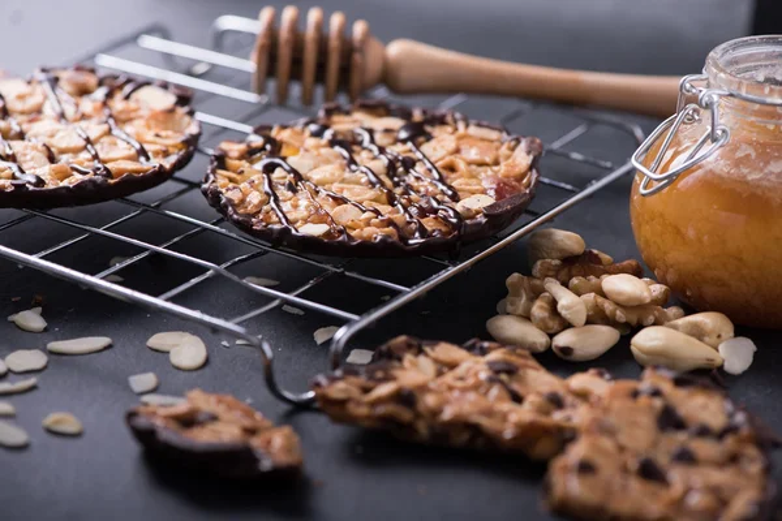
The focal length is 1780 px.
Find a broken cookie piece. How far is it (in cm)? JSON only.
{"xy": [455, 396], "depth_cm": 38.9}
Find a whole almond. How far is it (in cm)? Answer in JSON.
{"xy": [673, 349], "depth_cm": 42.2}
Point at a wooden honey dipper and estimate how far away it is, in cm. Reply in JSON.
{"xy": [432, 68], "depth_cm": 55.6}
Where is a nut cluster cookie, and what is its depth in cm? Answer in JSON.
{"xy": [376, 180], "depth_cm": 46.4}
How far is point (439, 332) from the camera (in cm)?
44.0
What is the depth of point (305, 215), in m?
0.442
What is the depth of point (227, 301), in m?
0.452
